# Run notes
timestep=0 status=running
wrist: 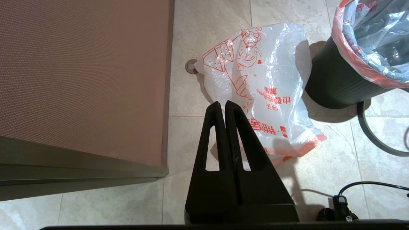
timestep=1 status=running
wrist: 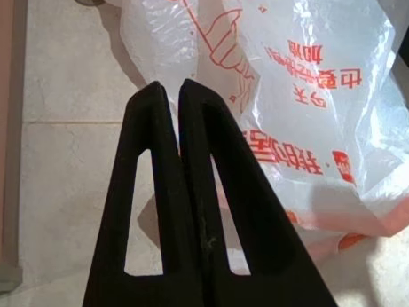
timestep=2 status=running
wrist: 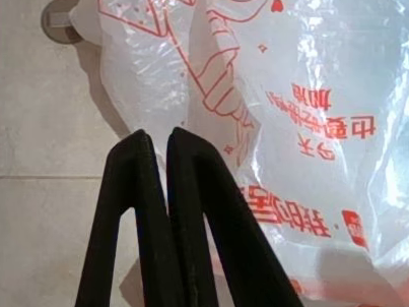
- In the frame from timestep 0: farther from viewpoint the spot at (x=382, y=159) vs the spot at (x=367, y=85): The spot at (x=382, y=159)
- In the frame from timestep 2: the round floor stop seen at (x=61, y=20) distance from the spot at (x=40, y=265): 284 millimetres
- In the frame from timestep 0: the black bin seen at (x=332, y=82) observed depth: 588 millimetres
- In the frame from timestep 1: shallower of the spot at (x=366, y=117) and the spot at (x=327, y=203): The spot at (x=327, y=203)
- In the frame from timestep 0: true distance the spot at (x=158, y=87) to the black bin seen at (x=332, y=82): 492 millimetres
